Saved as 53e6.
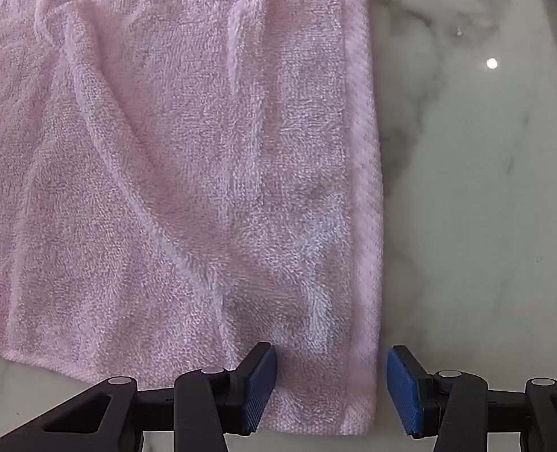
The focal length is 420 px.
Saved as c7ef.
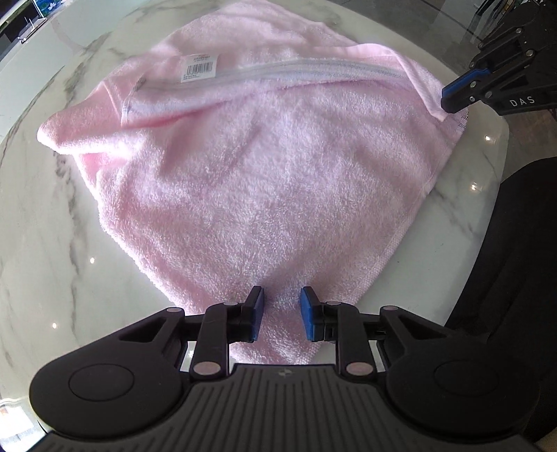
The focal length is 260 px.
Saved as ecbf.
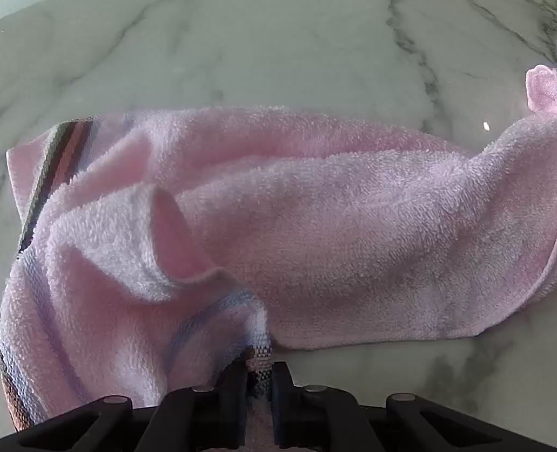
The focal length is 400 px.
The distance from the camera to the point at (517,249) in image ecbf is 0.15 m.
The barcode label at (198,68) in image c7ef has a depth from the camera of 0.17 m.
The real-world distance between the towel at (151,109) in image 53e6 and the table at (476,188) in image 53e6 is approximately 0.13 m.
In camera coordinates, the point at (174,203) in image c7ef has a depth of 0.16 m.
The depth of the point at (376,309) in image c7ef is 0.17 m.
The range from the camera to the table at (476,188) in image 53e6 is 0.15 m.
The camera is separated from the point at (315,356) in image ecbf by 0.15 m.
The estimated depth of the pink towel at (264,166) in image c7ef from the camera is 0.17 m.
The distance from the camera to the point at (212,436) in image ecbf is 0.09 m.
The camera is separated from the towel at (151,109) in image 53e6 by 0.15 m.
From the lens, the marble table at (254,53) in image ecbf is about 0.24 m away.
